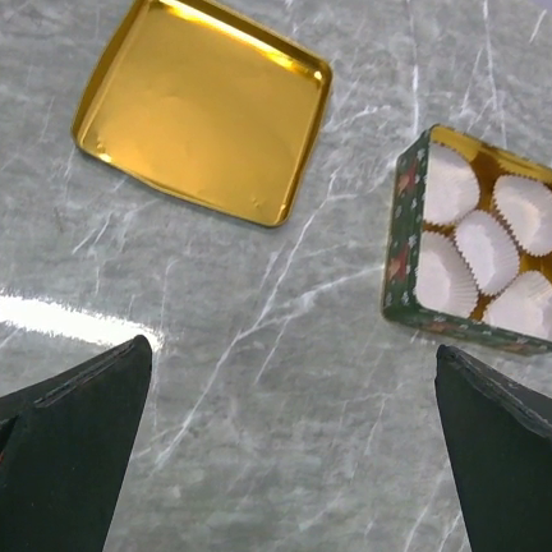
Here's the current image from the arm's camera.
Q1. Going 51 cm along the direction the fingers point: short of the shallow gold lid still?
A1. no

